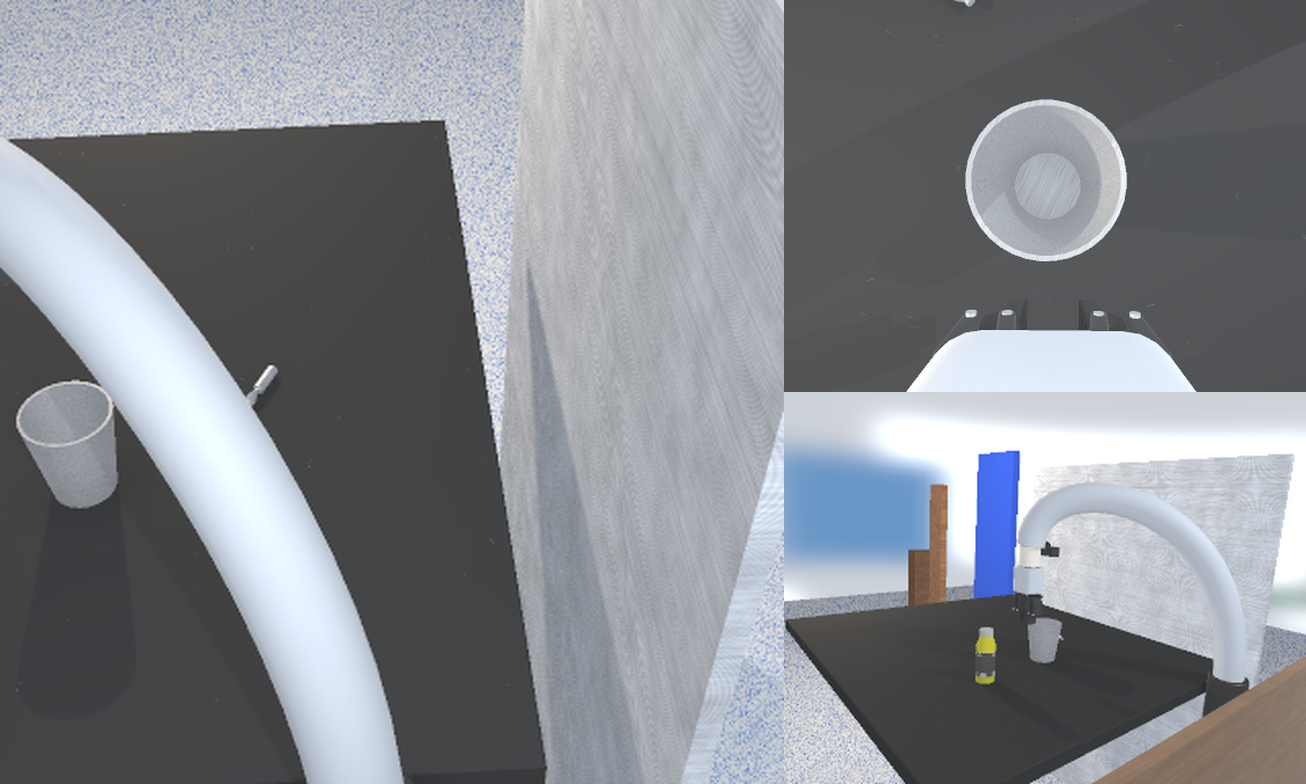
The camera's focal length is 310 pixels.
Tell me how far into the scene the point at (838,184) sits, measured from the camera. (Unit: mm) 267mm
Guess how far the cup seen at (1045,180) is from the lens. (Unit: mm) 260mm
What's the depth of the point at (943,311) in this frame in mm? 266mm
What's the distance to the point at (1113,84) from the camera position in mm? 264mm
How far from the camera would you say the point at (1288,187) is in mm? 261mm
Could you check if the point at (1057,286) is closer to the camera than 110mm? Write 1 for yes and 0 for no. 0
